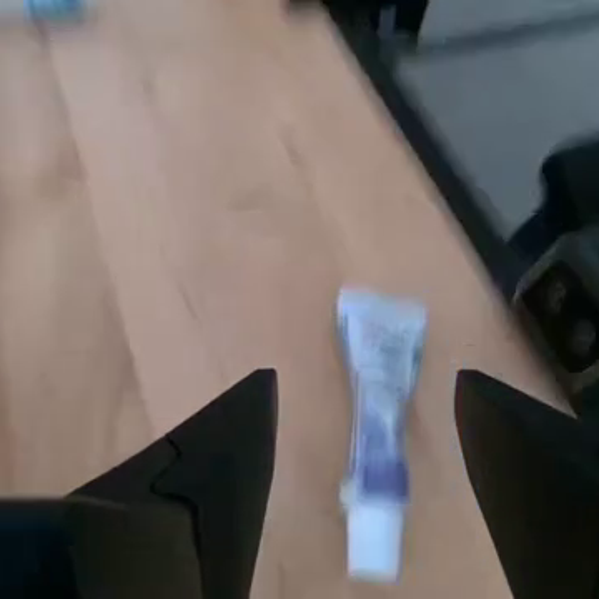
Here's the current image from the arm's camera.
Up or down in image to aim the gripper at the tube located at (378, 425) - Down.
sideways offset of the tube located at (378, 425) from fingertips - Right 1 cm.
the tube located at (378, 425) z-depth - 18 cm.
